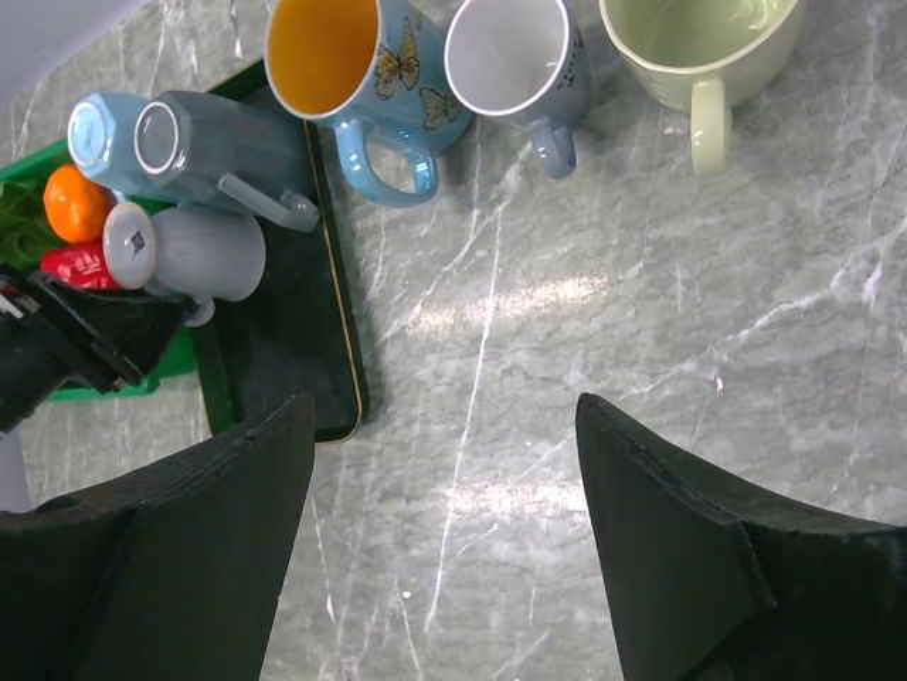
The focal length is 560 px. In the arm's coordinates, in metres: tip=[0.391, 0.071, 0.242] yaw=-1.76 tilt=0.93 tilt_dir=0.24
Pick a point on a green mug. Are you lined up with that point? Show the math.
Green mug: pixel (688, 43)
Going straight down, the gripper lands at: (636, 349)
Gap right in the image ≈ 0.028 m
Gap up in the image ≈ 0.179 m
Image right, in the arm's axes = (cos(yaw), sin(yaw)) = (cos(-1.76), sin(-1.76)) = (-0.188, -0.982)
Image up, in the arm's axes = (-sin(yaw), cos(yaw)) = (0.982, -0.188)
Move = gap right · image right + gap up · image up = 0.028 · (-0.188, -0.982) + 0.179 · (0.982, -0.188) = (0.171, -0.061) m
Goal = tip + move = (0.391, 0.071) + (0.171, -0.061) = (0.562, 0.010) m
Distance to move = √(0.171² + (-0.061)²) = 0.182 m
Lined up (within 0.02 m)? 0.182 ≥ 0.02, so no
